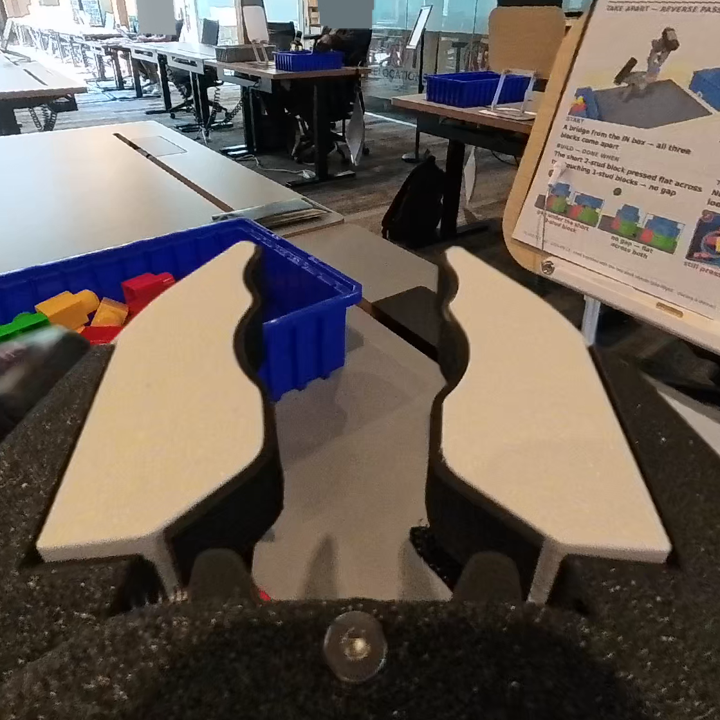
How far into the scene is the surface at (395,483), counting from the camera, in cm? about 46.8 cm
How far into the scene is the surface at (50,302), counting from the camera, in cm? about 57.3 cm
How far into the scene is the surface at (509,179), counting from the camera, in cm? about 372.4 cm
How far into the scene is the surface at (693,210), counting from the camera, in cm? about 36.3 cm
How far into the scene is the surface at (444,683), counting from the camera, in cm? about 5.1 cm
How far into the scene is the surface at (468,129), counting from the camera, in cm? about 204.6 cm
